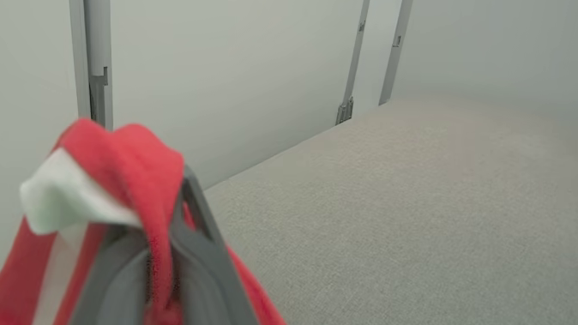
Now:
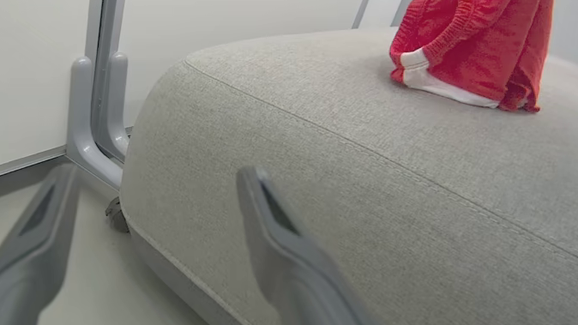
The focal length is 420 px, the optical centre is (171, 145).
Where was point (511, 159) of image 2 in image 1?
out of view
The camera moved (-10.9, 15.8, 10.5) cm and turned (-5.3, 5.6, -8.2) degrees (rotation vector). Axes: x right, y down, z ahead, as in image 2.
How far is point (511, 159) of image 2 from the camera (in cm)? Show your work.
In image 1: out of view, so can't triangulate
Depth by eye ≈ 31.0 cm
